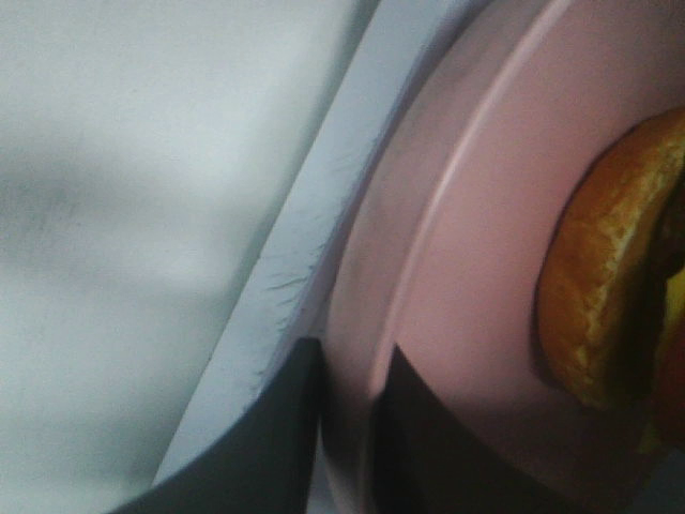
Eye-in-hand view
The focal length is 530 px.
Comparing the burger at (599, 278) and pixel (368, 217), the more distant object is the burger at (599, 278).
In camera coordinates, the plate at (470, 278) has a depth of 0.15 meters.
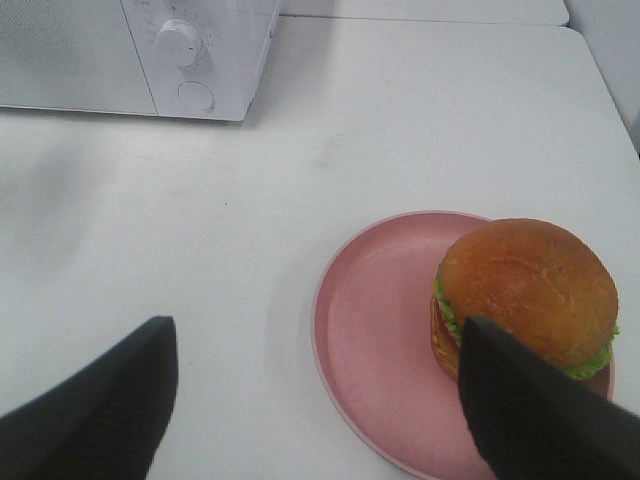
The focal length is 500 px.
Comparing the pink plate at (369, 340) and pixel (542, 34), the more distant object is pixel (542, 34).
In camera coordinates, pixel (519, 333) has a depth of 0.29 meters.
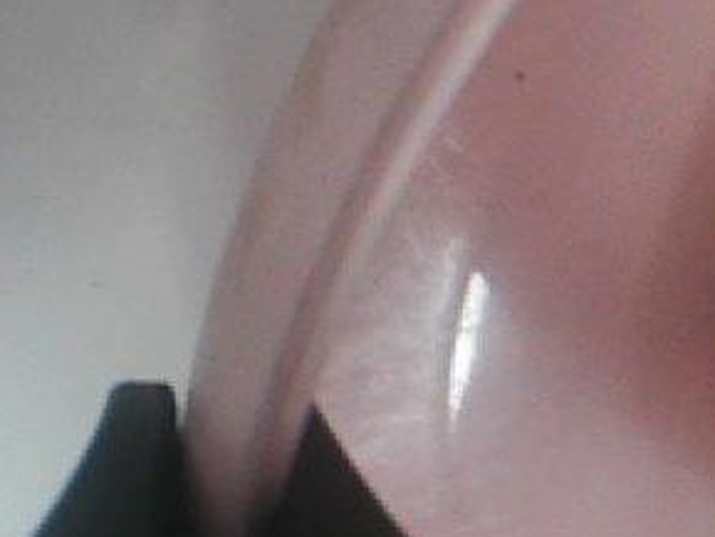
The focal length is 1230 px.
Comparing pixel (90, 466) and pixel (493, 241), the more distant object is pixel (493, 241).
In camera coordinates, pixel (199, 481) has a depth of 0.10 meters.
